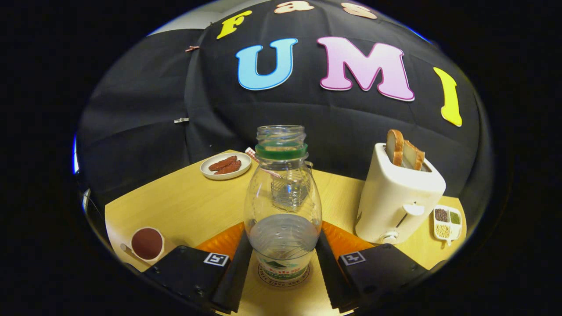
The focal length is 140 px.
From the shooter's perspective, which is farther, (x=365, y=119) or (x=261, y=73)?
(x=261, y=73)

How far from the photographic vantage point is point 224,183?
0.429m

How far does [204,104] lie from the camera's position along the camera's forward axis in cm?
73.1

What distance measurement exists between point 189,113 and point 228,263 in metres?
1.015

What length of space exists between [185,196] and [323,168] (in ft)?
1.612

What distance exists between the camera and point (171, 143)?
2.361ft

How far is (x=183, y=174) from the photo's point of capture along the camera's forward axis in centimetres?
49.1

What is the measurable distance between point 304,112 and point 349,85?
0.644 feet

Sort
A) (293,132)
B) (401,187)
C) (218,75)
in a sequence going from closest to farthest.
(293,132) → (401,187) → (218,75)

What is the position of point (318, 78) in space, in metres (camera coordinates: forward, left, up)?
(0.401, -0.114, 0.336)

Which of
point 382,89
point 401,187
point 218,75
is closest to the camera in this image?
point 401,187

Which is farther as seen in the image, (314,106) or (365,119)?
(314,106)

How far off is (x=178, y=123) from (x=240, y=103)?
1.687 ft

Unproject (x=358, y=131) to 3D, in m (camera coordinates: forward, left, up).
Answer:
(0.418, -0.242, 0.123)

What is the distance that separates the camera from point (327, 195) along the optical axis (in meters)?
0.353

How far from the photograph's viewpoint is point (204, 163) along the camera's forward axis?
0.516m

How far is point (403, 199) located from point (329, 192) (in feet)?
0.806

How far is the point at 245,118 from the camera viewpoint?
2.053 feet

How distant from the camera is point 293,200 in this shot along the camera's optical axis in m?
0.089

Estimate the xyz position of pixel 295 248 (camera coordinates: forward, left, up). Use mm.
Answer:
(89, -8, -72)

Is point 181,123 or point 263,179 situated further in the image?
point 181,123

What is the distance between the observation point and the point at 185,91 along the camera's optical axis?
2.203 feet

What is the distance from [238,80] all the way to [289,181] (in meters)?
0.696
